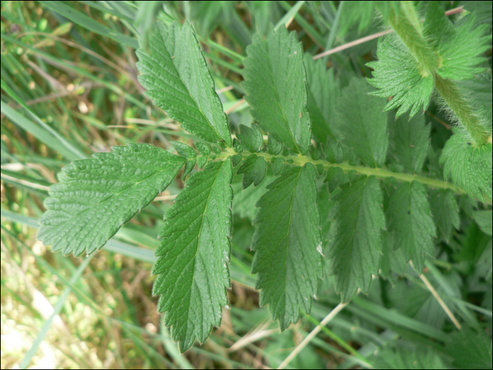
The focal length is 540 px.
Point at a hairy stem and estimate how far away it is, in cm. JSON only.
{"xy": [356, 169], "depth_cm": 16.2}
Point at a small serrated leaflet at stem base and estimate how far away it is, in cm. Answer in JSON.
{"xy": [196, 255], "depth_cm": 13.6}
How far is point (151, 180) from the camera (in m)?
0.136
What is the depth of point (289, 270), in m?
0.150
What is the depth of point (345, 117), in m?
0.172
